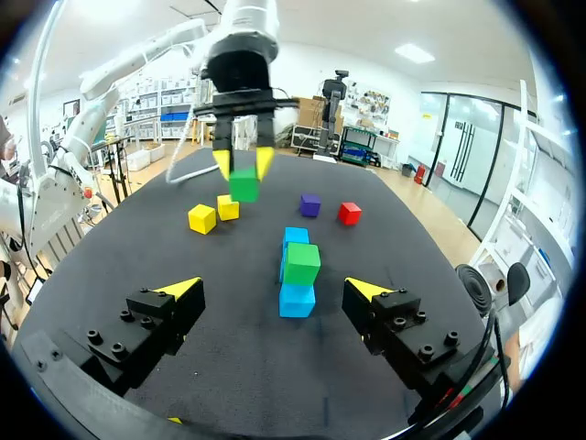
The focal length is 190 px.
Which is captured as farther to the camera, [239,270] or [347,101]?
[347,101]

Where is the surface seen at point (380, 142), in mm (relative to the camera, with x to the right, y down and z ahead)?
(2406, -1702, 4008)

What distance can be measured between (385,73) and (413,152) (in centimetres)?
212.1

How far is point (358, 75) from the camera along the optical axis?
3327 millimetres

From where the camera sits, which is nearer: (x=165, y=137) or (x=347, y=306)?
(x=347, y=306)

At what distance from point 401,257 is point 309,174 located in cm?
34.3

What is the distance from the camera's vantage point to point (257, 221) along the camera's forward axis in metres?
0.318

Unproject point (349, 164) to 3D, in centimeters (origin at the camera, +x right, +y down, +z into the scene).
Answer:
(144.7, -102.4, 381.8)

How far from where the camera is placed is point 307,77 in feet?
11.397

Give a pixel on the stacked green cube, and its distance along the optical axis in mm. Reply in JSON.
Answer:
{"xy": [299, 262], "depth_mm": 168}

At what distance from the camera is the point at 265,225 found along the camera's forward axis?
1.015ft

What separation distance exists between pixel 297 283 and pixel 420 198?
3612 mm

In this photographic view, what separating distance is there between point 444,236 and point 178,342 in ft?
9.158

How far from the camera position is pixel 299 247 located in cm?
18.4

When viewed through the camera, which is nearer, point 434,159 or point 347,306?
point 347,306

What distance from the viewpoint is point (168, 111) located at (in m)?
3.753

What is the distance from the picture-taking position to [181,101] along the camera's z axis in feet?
11.707

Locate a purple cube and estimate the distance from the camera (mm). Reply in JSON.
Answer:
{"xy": [311, 203], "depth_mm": 338}

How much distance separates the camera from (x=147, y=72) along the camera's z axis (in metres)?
3.062
